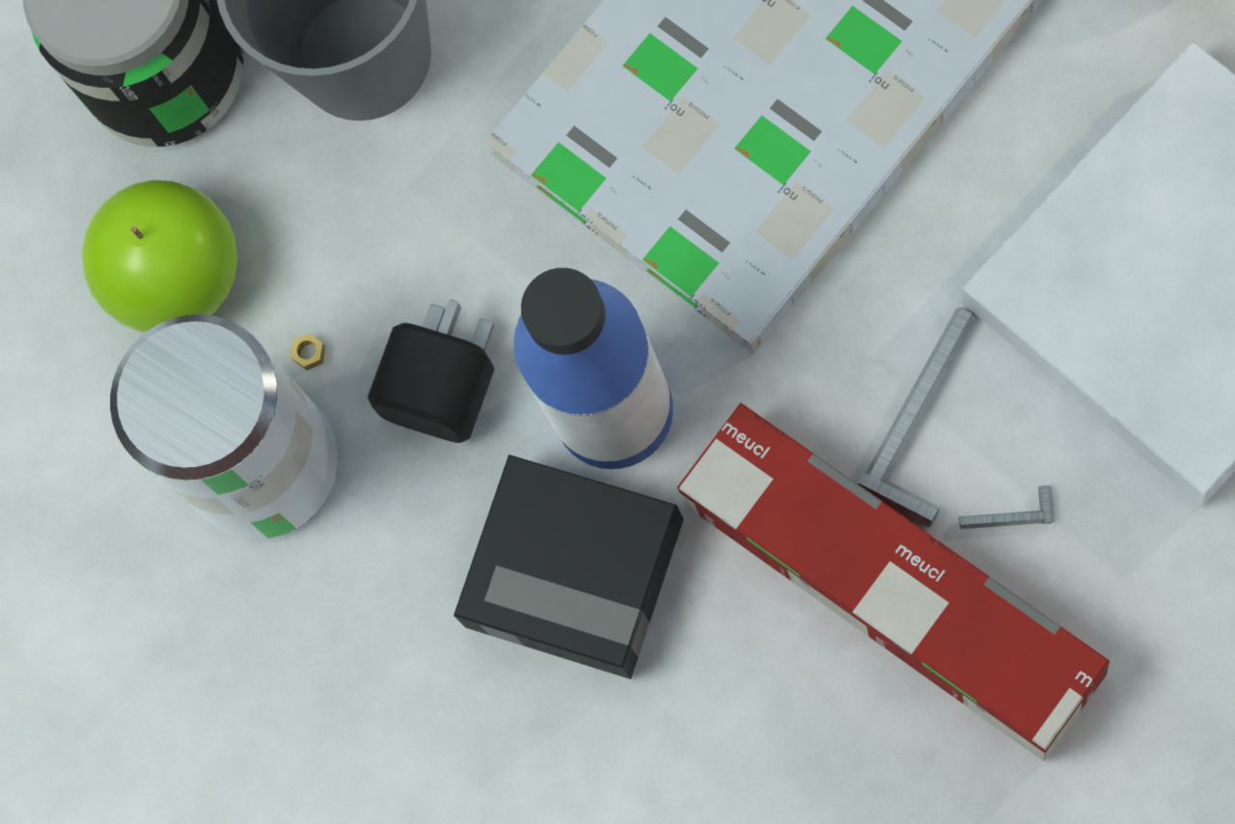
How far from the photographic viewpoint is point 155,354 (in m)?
1.176

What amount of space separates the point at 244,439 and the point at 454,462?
0.137 m

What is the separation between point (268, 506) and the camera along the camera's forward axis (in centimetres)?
123.0

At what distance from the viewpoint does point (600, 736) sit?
1.243m

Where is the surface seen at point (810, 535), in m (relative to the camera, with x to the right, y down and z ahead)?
(0.077, 0.049, 1.214)

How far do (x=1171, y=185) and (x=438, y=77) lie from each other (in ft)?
1.044

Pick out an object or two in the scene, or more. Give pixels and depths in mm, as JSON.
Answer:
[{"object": "nut", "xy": [303, 343], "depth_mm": 1295}, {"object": "hex key", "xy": [911, 422], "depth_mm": 1251}]

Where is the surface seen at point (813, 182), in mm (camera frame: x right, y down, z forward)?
(82, -96, 1271)

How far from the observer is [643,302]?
1.286 metres

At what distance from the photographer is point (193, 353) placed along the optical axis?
1175mm

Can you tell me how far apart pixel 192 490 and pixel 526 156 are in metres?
0.214

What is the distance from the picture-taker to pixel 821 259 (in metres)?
1.265

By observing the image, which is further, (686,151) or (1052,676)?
(686,151)

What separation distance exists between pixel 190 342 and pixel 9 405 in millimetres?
166

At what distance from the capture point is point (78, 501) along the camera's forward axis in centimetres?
129.4

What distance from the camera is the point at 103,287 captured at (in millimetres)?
1263
